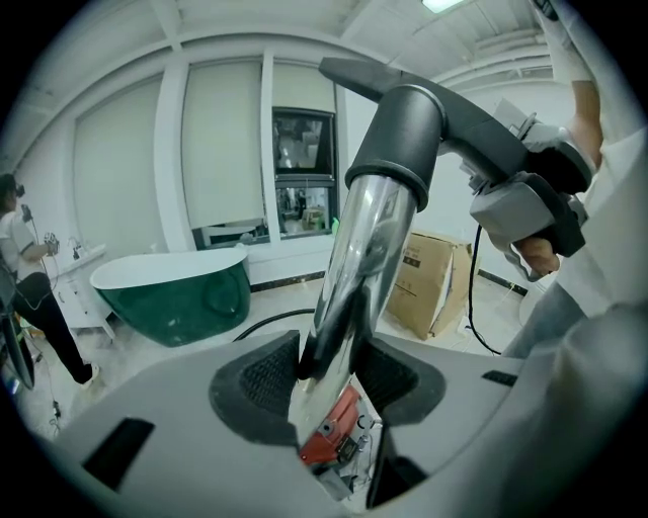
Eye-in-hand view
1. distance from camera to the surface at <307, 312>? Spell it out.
one hundred nineteen centimetres
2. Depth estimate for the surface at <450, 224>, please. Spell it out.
one hundred fifty-one centimetres
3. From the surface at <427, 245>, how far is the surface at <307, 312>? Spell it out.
ninety-nine centimetres
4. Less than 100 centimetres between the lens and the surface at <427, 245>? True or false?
true
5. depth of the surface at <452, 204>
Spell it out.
one hundred forty-four centimetres
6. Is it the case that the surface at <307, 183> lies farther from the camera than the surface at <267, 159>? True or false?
true
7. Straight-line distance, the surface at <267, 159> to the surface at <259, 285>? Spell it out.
one hundred twenty-one centimetres
